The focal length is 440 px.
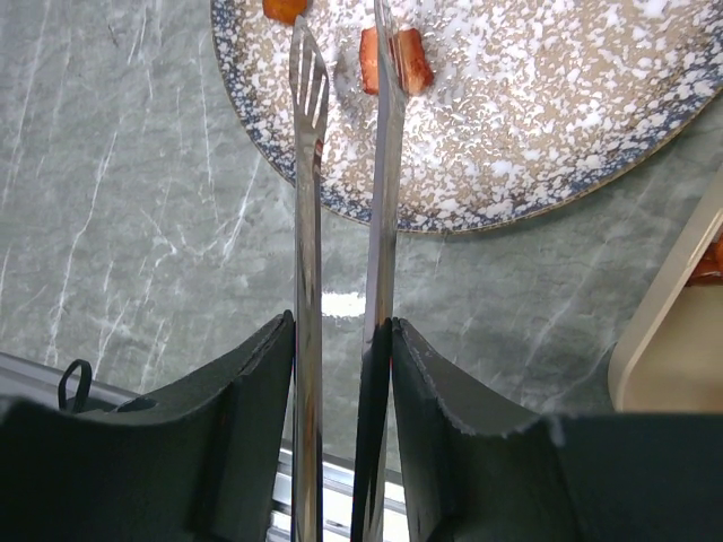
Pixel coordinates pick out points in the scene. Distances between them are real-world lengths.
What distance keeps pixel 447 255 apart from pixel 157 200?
21.5cm

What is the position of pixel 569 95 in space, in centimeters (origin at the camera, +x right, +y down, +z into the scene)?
(9.9, -8.4, 20.6)

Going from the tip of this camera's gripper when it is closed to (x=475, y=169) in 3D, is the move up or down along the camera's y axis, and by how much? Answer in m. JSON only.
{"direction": "up", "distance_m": 0.071}

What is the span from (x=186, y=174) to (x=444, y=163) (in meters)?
0.183

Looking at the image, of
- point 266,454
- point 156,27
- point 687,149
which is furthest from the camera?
point 156,27

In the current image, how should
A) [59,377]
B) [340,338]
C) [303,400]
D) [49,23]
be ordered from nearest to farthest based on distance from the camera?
1. [303,400]
2. [340,338]
3. [49,23]
4. [59,377]

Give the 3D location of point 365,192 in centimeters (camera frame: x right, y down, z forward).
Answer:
(0.3, -4.5, 24.3)

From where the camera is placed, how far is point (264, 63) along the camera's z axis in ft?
0.860

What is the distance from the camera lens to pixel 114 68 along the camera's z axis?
325 mm

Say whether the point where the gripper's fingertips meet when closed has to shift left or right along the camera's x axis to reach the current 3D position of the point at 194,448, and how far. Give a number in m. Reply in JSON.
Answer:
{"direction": "left", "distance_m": 0.017}

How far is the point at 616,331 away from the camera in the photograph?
21.6 cm

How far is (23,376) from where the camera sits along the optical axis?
0.402m

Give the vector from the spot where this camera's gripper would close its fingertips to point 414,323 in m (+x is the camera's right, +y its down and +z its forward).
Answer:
(0.037, 0.011, 0.107)

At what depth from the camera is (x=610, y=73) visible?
199 millimetres

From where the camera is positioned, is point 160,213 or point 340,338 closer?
point 340,338

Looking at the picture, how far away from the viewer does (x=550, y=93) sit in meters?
0.209

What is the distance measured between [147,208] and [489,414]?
0.319 m

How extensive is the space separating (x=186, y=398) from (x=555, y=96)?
0.684ft

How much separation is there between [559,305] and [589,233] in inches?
1.53

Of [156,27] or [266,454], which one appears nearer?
[266,454]

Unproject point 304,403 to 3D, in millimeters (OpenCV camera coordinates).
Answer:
(-18, 42, 142)

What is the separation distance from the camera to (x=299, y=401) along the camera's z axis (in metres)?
0.142

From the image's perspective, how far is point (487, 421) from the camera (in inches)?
2.69

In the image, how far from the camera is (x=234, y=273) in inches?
11.86

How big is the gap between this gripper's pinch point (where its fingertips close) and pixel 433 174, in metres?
0.118

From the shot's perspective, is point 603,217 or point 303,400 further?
point 603,217

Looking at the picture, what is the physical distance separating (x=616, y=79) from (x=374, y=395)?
180mm
